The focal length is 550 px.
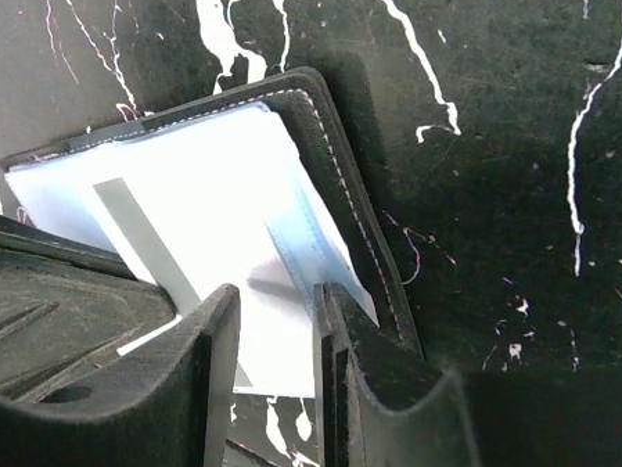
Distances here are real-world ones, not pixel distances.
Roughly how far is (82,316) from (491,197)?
0.399 feet

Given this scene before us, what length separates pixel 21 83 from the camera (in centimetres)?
19.9

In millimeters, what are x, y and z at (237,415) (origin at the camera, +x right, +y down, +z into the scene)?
(-30, 75, 225)

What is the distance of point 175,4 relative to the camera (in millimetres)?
141

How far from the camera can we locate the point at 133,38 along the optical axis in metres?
0.15

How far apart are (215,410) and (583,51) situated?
0.306 ft

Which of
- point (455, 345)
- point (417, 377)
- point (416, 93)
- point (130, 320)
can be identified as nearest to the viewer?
point (417, 377)

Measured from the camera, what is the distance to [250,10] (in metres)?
0.13

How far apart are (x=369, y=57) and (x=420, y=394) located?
0.243 ft

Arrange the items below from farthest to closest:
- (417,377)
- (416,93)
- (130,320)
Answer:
(130,320)
(416,93)
(417,377)

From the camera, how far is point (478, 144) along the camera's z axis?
0.11 meters

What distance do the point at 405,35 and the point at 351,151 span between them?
30 mm

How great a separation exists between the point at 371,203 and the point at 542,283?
0.142ft

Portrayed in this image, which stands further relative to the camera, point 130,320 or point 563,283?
point 130,320

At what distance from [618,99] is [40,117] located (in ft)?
0.62

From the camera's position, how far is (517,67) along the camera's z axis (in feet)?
0.34

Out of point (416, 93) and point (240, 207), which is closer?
point (416, 93)

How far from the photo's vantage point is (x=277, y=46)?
5.10 inches

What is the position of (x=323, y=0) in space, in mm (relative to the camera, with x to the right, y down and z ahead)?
(3, -50, 117)

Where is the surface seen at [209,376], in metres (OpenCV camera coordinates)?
(-0.018, 0.025, 0.097)

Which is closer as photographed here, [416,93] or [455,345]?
[416,93]

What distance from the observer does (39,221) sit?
0.667 ft

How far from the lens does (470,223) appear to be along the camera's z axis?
0.12 meters
